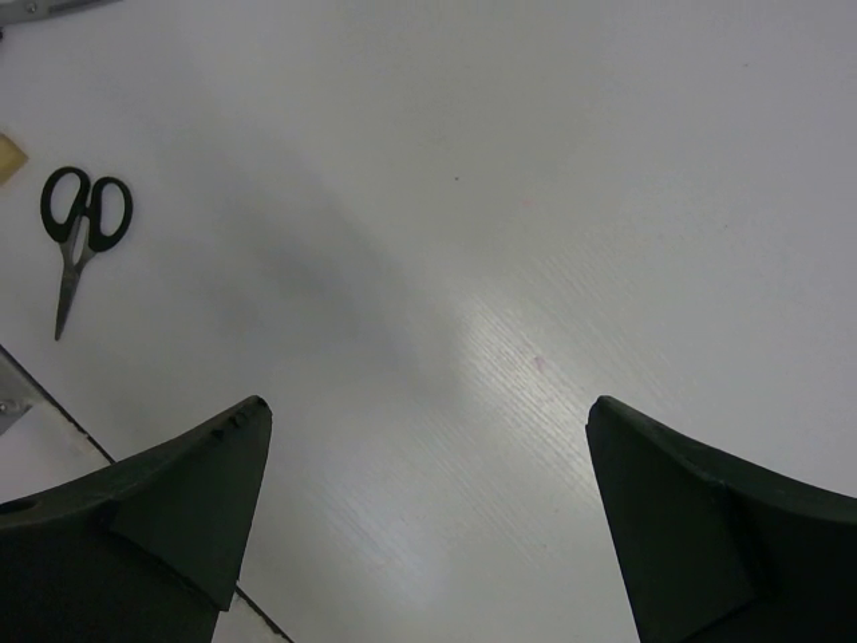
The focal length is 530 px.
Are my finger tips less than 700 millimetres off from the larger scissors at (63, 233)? Yes
